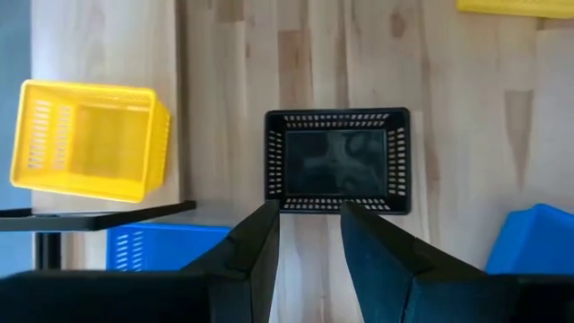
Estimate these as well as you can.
**Question:** From the camera's view, to reach the black basket at pixel (337, 151), which way must the blue basket at pixel (154, 247) travel horizontally?
**Answer:** right

**Question:** Can you confirm whether the black basket at pixel (337, 151) is wider than 320 mm?
**Answer:** no

**Question:** Quick one: in the image, is the black basket at pixel (337, 151) right of the yellow basket at pixel (91, 142) or left of it?
**Answer:** right

**Question:** Which direction in the image, down or up, should the black basket at pixel (337, 151) be moved toward the blue basket at pixel (154, 247)?
**Answer:** down

**Question:** Answer up or down. In the frame, which way is the yellow basket at pixel (91, 142) from the blue basket at pixel (154, 247)?
**Answer:** up

